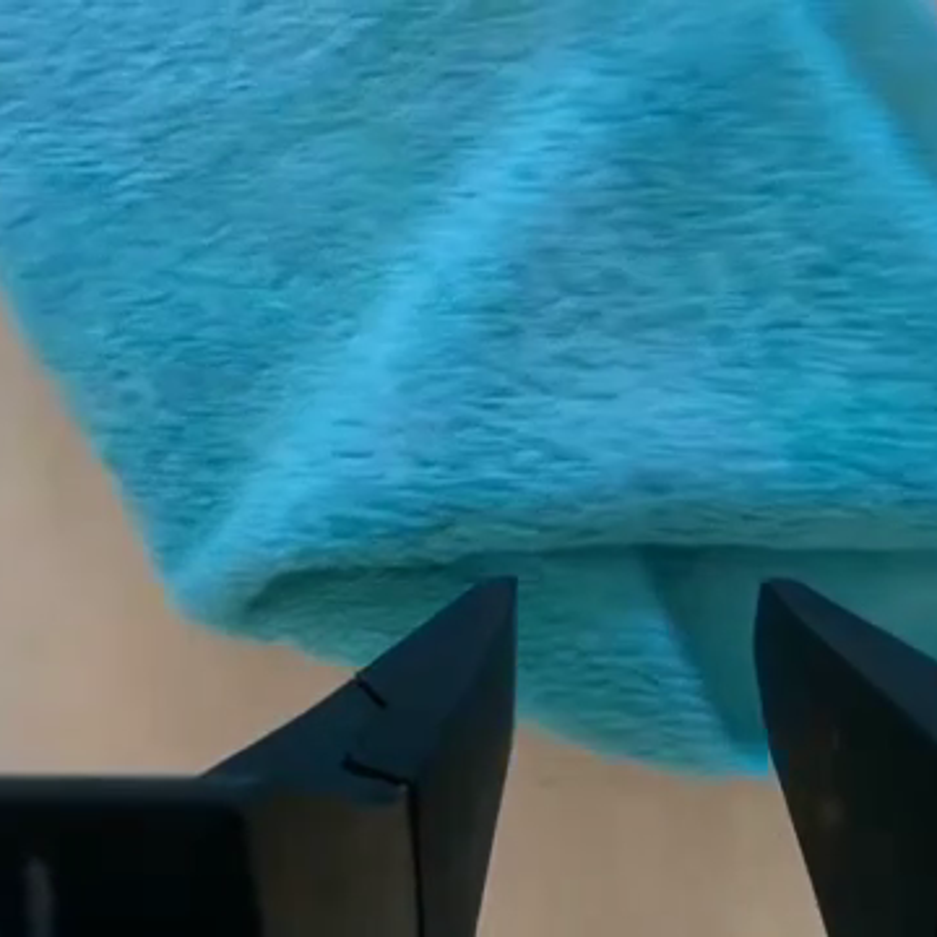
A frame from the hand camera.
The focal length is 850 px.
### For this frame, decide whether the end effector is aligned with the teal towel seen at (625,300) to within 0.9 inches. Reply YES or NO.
NO

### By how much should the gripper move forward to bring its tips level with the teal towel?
Along where the gripper points, the separation between its tips and the teal towel is 1.3 inches.

